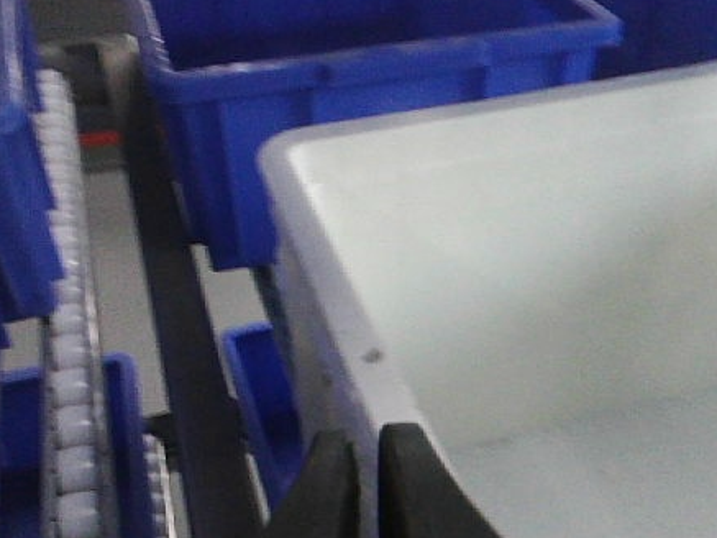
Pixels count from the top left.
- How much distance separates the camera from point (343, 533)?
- 9.1 centimeters.
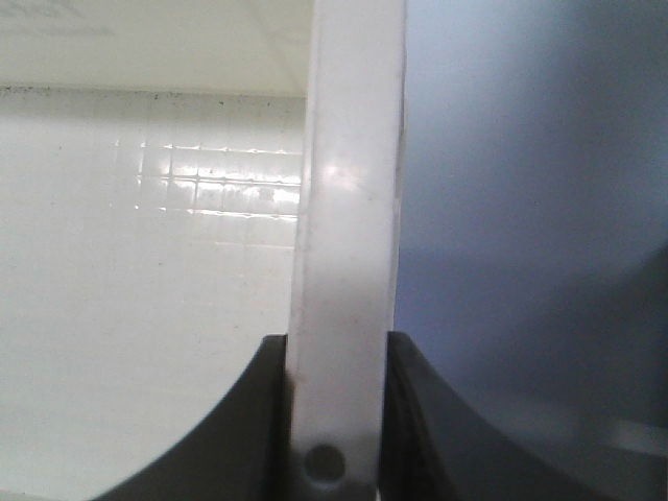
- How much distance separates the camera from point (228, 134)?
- 50.8 centimeters.
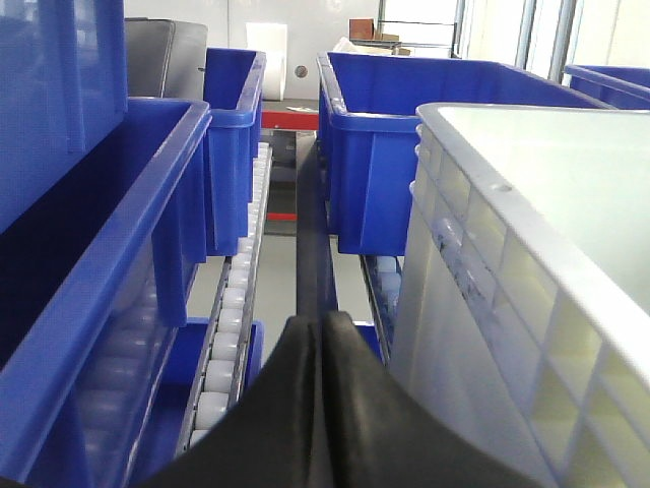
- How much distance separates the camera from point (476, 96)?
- 91.2 centimeters.
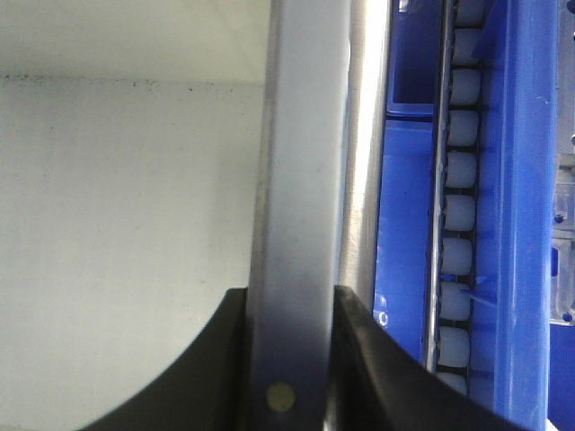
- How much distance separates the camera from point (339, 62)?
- 9.6 centimeters.
